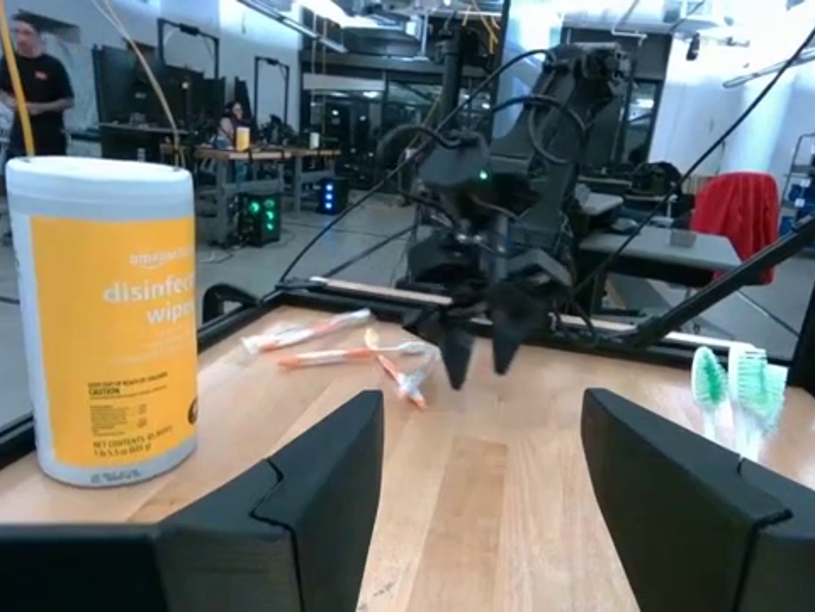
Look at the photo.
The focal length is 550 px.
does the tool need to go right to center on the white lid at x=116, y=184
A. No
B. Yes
A
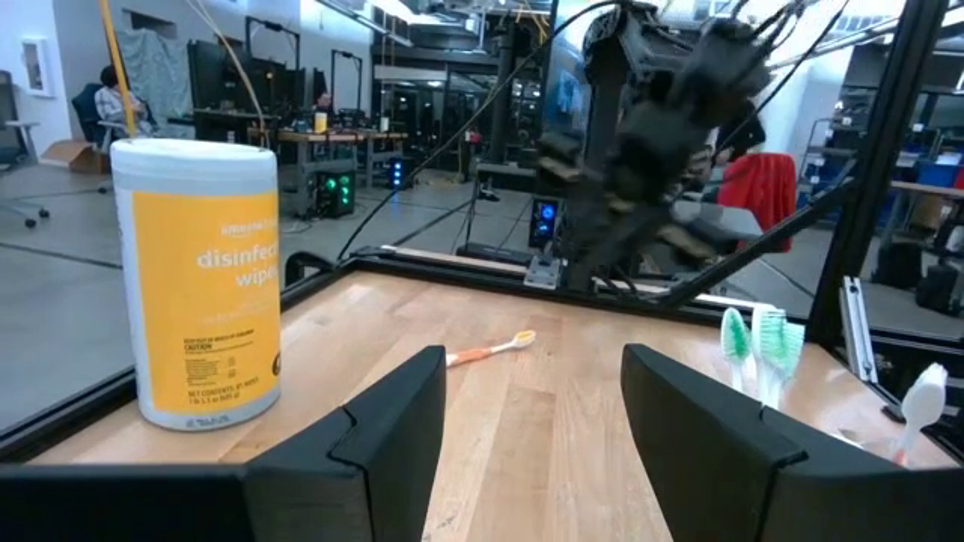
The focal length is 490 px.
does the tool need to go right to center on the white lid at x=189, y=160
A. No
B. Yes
A
